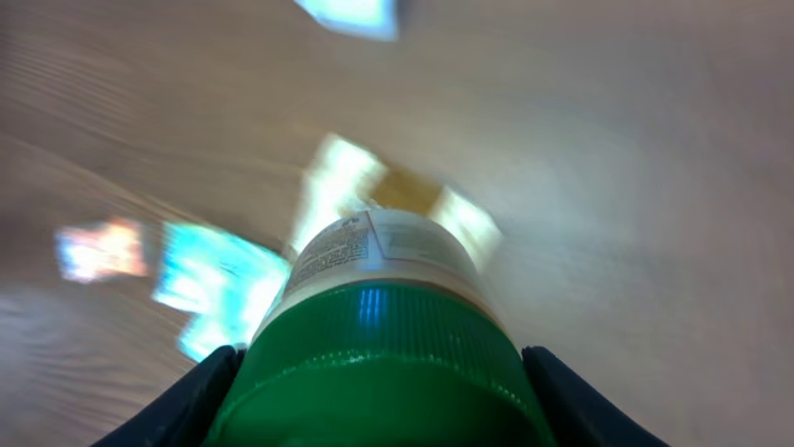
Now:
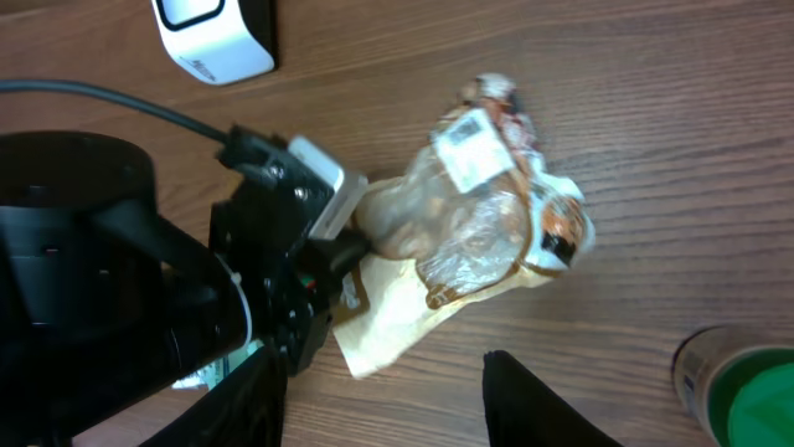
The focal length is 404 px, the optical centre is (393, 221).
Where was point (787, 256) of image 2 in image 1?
[770, 396]
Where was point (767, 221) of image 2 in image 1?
[768, 362]
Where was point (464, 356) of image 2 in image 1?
hidden
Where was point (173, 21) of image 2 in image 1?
out of view
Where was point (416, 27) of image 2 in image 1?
[536, 51]
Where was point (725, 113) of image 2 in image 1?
[775, 259]
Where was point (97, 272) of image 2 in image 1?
moved
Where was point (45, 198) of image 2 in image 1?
moved
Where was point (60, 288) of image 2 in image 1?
moved
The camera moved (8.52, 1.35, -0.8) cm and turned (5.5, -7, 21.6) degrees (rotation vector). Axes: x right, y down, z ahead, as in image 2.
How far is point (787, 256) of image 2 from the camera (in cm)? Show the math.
Match in image 1: (770, 396)
Lens distortion: small
With the camera's turn undone = (770, 396) rotated by (-5.5, 7, -21.6) degrees = (946, 280)
Parallax in x = 946 - 787 = 159 px
Pixels from centre = 946 - 393 = 553 px
Depth = (focal length * move right - pixels from centre * move ahead) / parallax = (404 * 8.52 - 553 * (-0.8)) / 159 = (3442.08 - (-442.4)) / 159 = 3884.48 / 159 = 24.4 cm
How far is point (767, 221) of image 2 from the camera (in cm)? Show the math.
Match in image 1: (768, 362)
Lens distortion: small
With the camera's turn undone = (768, 362) rotated by (-5.5, 7, -21.6) degrees = (922, 244)
Parallax in x = 922 - 767 = 155 px
Pixels from centre = 922 - 393 = 529 px
Depth = (focal length * move right - pixels from centre * move ahead) / parallax = (404 * 8.52 - 529 * (-0.8)) / 155 = (3442.08 - (-423.2)) / 155 = 3865.28 / 155 = 24.9 cm
